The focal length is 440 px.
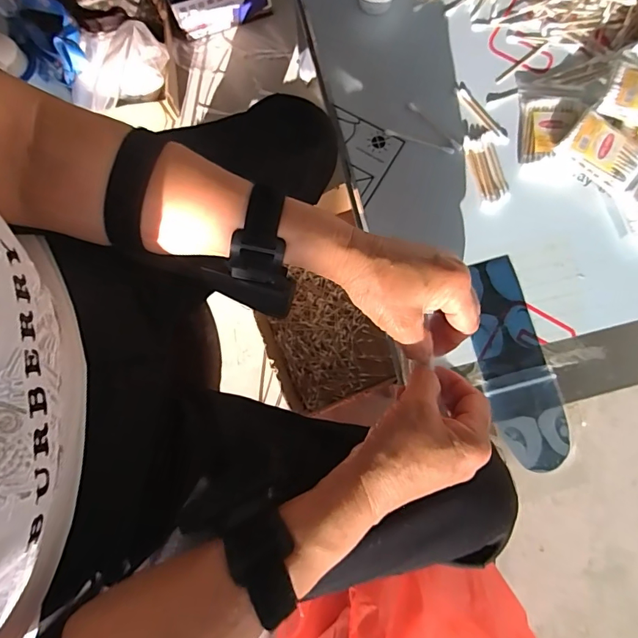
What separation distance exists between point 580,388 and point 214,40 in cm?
101.0

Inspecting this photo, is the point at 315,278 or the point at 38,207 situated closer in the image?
the point at 38,207

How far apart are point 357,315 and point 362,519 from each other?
0.609 meters

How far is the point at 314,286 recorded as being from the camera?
858mm

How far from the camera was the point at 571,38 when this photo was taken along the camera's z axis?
17.12 inches

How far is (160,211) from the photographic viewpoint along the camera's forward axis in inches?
10.68

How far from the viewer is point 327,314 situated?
85.1 centimetres

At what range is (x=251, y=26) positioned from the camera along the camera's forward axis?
0.970 m

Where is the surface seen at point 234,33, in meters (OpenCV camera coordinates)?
(-0.190, -0.644, 0.969)

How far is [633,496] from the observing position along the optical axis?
2.647 ft

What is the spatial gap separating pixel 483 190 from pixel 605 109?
135 mm

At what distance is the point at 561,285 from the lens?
1.353ft

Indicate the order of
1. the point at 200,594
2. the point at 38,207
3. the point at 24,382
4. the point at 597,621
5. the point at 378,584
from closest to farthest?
the point at 24,382
the point at 200,594
the point at 38,207
the point at 378,584
the point at 597,621

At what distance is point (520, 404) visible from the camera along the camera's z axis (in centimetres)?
39.6

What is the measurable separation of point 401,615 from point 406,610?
0.034 feet

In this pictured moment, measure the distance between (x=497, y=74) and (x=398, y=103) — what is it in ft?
0.350

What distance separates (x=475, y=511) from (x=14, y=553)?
0.302 metres

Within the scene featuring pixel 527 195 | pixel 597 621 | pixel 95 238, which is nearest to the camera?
pixel 95 238

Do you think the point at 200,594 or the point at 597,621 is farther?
the point at 597,621

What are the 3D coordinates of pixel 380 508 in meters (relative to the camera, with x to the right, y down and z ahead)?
(0.037, 0.113, 0.271)

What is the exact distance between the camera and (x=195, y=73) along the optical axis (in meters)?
0.960

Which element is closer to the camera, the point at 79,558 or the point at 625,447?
the point at 79,558

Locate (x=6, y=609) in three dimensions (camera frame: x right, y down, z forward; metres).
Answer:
(-0.121, 0.112, 0.183)
